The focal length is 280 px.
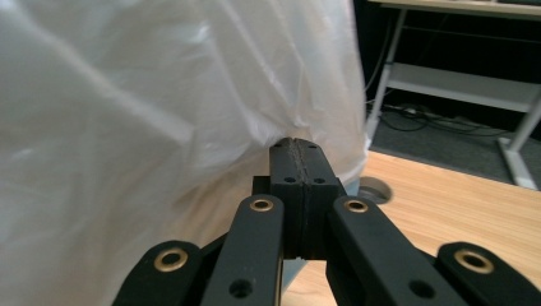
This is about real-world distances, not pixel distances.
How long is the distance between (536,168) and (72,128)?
76.24 inches

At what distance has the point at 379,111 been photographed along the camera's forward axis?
68.04 inches

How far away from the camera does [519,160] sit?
140.5 centimetres

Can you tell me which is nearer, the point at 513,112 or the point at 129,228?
the point at 129,228

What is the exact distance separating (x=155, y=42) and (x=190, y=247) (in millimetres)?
71

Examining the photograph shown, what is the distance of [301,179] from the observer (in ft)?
0.276

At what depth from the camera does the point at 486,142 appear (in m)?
1.597

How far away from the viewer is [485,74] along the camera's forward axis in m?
1.442

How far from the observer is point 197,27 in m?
0.098

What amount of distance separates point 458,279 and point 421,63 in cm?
181.4

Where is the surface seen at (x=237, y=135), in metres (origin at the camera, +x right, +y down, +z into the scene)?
(-0.014, -0.007, 0.120)

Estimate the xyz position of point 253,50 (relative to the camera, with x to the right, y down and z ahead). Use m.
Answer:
(-0.007, -0.041, 0.111)

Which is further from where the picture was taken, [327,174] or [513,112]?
[513,112]

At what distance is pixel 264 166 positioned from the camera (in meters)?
0.138

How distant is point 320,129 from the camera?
6.02 inches

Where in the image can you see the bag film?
[158,101]
